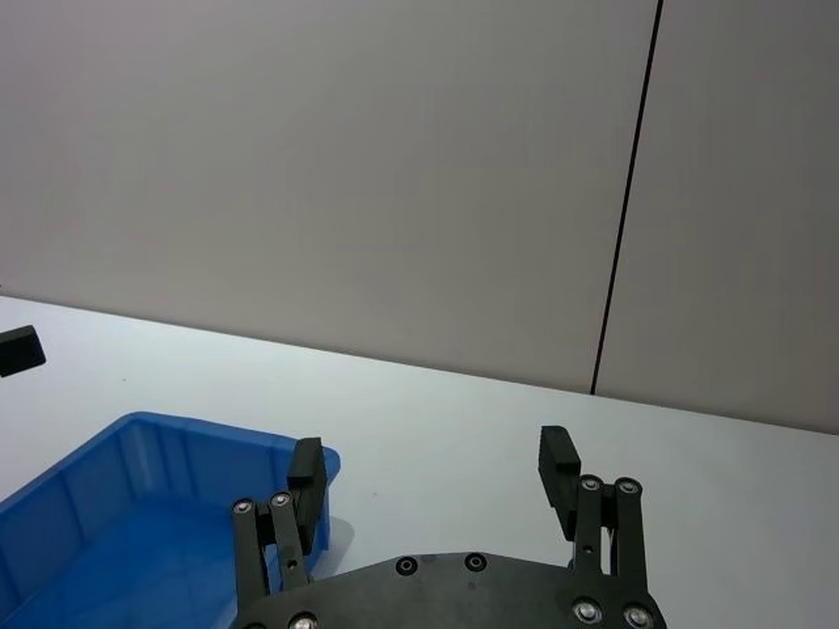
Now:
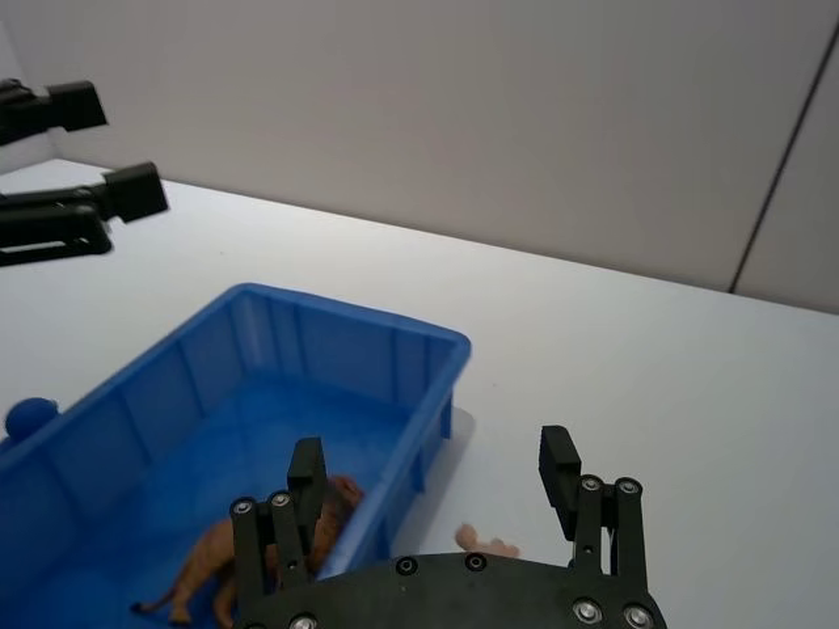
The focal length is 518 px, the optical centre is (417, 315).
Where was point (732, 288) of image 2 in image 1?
[592, 390]
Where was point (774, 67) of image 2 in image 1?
[587, 214]
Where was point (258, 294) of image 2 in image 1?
[148, 422]
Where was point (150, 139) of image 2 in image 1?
[62, 272]
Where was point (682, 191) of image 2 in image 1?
[538, 310]
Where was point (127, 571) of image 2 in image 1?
out of view
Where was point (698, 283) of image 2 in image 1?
[564, 387]
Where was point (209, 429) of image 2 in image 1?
[89, 560]
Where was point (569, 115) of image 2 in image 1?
[439, 250]
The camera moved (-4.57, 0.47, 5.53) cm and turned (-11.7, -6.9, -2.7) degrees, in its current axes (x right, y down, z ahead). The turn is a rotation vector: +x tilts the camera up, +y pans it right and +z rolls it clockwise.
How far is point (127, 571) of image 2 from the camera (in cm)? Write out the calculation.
In image 1: out of view, so can't triangulate
Depth ≈ 26.7 cm
